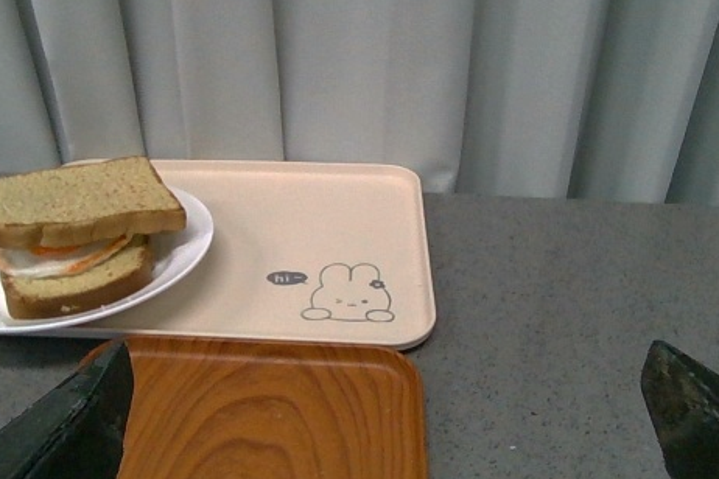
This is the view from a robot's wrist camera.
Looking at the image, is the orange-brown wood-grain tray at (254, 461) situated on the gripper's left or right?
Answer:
left
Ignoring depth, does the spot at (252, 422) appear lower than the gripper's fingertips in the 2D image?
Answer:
yes
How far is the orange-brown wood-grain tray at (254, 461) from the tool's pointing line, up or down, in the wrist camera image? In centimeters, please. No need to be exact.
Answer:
23 centimetres down
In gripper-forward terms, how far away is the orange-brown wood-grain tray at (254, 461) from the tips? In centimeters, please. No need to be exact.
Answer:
16 centimetres
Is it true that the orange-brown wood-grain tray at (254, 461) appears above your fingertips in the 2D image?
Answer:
no
